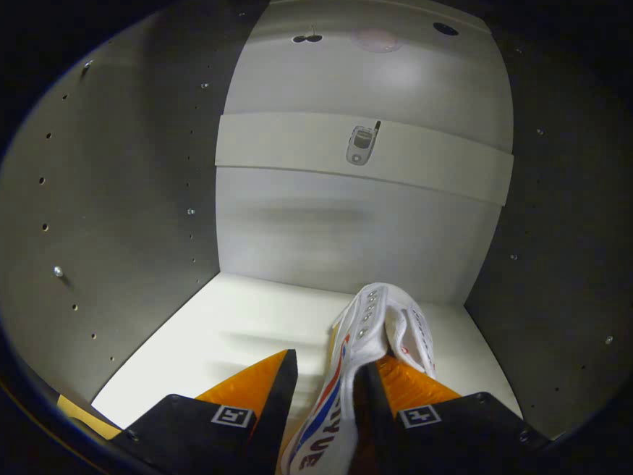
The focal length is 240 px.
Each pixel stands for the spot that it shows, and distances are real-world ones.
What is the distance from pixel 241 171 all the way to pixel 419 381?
270mm

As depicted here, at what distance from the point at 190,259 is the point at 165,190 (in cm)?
9.6

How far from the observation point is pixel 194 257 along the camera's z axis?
247 mm

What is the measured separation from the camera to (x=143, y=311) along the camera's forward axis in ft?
0.532

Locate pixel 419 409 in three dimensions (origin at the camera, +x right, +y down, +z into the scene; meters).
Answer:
(0.035, 0.070, 0.056)

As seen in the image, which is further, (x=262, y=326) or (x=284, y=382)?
(x=262, y=326)

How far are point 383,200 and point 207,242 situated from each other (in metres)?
0.211

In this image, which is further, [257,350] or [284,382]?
[257,350]

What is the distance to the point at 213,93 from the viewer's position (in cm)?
19.7

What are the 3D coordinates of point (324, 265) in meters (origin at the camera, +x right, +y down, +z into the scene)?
(0.009, 0.038, 0.278)

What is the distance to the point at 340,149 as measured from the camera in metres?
0.226

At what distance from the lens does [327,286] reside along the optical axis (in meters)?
0.287

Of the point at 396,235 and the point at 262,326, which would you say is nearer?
the point at 262,326

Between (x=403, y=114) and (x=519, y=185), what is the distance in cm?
15.2

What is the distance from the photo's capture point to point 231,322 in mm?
213

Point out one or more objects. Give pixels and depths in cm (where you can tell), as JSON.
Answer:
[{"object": "small metal fitting", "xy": [205, 85]}, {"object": "shoe cabinet", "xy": [139, 221], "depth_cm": 15.5}, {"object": "horizontal rail", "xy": [299, 145], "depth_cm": 23.1}, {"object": "white shoe", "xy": [364, 344]}]

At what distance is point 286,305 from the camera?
0.251 m

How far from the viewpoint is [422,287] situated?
0.875ft
